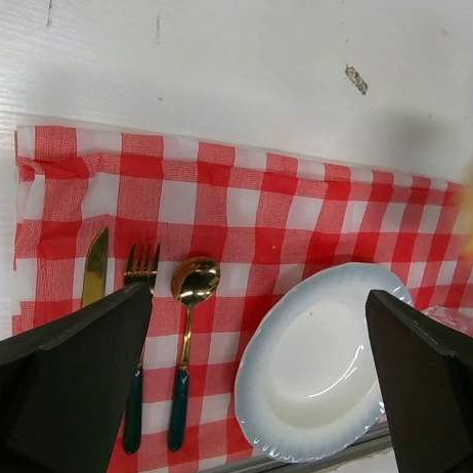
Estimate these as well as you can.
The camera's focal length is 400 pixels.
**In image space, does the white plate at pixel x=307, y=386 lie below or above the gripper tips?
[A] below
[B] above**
A

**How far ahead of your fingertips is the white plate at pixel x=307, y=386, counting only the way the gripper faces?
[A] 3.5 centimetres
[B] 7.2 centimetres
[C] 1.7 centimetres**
B

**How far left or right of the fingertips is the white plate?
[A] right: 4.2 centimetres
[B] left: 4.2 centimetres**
A

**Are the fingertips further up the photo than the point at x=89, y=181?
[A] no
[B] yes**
A

